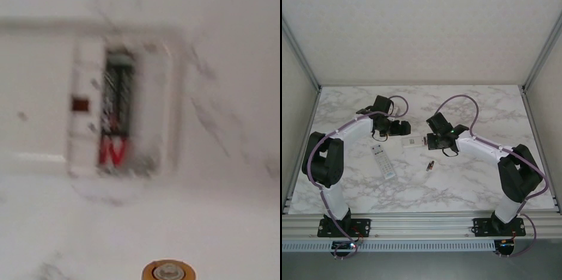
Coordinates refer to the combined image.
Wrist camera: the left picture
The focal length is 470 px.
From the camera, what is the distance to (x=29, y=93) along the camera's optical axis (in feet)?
0.567

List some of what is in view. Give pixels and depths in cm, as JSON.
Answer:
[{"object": "remote", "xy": [7, 96], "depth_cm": 17.4}]

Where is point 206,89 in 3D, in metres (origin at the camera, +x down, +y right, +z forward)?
(-0.019, 0.025, 0.177)

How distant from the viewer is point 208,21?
17.9 centimetres

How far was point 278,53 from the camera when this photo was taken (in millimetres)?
173

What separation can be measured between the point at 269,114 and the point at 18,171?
0.328 ft

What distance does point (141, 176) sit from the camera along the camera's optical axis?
16.9 cm

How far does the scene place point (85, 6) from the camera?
7.48 inches

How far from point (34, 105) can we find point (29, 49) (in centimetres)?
2.2

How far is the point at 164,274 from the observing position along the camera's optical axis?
0.090m

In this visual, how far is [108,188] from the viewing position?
18.2 cm

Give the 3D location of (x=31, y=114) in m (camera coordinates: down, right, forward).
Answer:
(-0.009, -0.039, 0.172)

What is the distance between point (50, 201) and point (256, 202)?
0.079 meters

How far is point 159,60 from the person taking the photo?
0.172 m
